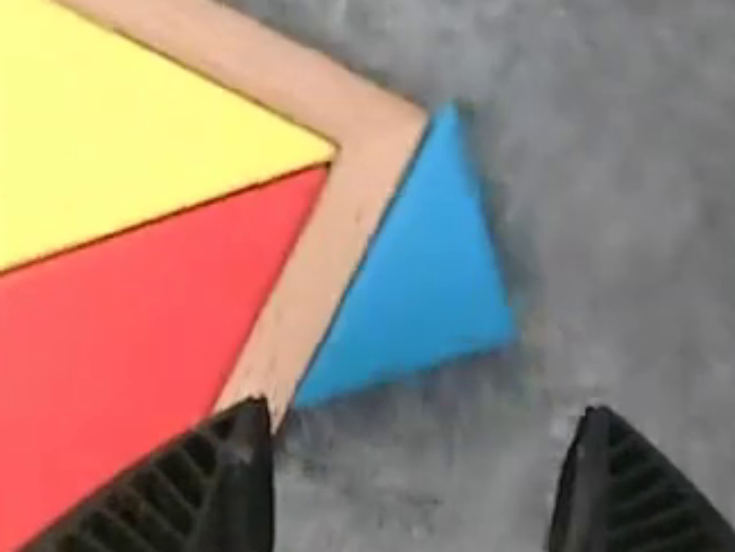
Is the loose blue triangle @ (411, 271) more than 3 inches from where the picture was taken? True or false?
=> true
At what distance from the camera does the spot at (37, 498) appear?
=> I'd estimate 0.145 metres.
